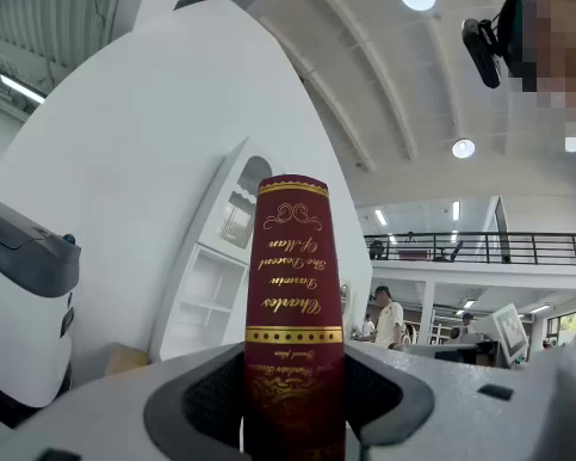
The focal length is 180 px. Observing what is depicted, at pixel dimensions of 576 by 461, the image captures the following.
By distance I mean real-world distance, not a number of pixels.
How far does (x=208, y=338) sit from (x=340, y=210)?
1929mm

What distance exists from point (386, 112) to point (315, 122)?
3.86 m

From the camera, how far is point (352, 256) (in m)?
2.37

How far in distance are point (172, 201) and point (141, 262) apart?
0.35 metres

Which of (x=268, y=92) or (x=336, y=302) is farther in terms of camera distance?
(x=268, y=92)

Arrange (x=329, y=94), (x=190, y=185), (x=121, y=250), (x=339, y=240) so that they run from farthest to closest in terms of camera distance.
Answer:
(x=329, y=94), (x=339, y=240), (x=190, y=185), (x=121, y=250)

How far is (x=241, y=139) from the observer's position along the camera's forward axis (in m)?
1.21

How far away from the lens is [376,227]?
5937 mm

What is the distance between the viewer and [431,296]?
341.5 cm

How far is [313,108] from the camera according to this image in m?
1.97

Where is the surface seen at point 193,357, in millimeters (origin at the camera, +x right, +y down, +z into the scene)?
(-48, 62, 70)

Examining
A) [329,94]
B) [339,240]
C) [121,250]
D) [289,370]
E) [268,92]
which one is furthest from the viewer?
[329,94]

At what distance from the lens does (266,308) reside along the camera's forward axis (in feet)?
0.28

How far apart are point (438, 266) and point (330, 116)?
487.2 centimetres

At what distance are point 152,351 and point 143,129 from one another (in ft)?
3.64

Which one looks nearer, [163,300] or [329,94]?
[163,300]

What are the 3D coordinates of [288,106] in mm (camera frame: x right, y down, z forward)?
(2, -1212, 1627)

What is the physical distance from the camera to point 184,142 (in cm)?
91.8

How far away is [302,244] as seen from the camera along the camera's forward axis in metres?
0.10

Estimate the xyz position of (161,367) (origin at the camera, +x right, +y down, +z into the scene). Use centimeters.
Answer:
(-5.8, 6.0, 5.7)

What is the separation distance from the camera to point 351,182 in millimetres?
6153

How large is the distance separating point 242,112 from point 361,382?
1.55 meters

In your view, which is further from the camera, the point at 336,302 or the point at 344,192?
the point at 344,192
